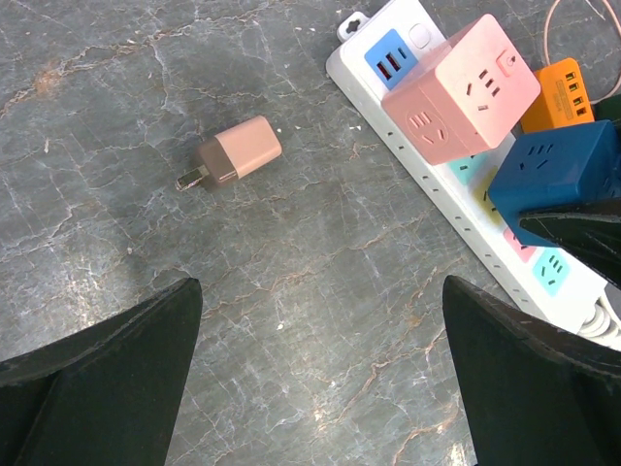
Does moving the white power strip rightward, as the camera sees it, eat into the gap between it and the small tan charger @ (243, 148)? No
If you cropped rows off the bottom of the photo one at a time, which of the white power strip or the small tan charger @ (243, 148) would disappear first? The white power strip
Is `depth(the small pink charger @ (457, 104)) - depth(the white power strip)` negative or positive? Negative
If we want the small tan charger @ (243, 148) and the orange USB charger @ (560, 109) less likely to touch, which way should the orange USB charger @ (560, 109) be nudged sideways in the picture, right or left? Right
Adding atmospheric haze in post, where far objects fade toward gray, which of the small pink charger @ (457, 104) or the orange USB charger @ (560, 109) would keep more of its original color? The small pink charger
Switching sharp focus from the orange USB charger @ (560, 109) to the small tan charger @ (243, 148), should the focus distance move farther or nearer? Nearer
